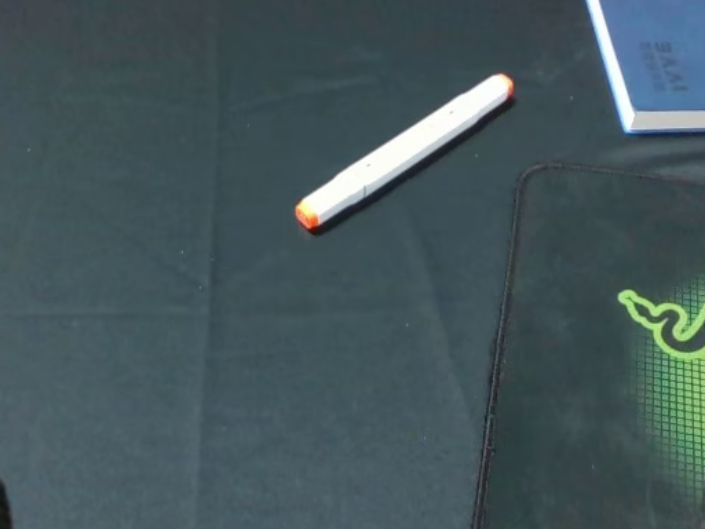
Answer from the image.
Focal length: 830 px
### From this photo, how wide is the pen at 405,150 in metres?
approximately 0.02 meters

